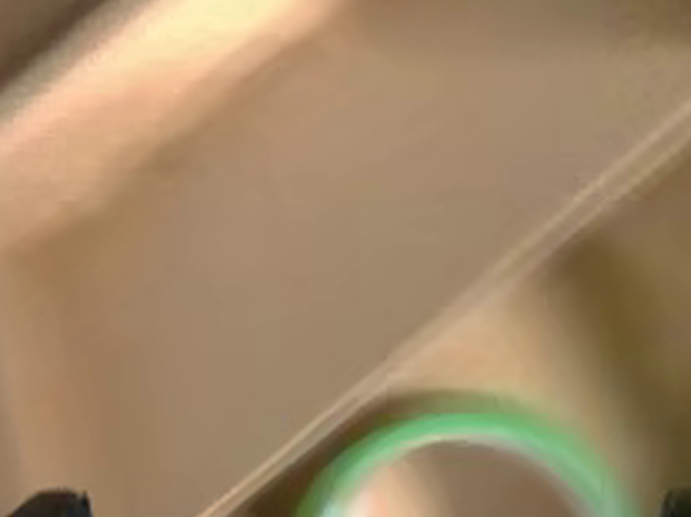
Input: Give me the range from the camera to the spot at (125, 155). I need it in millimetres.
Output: Roughly 341 mm.
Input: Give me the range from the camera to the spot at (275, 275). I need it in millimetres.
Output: Roughly 277 mm.
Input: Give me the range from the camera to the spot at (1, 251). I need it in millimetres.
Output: Roughly 333 mm.
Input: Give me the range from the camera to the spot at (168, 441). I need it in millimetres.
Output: Roughly 266 mm.
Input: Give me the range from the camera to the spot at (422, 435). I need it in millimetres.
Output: Roughly 325 mm.
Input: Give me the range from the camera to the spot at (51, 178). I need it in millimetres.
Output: Roughly 338 mm.
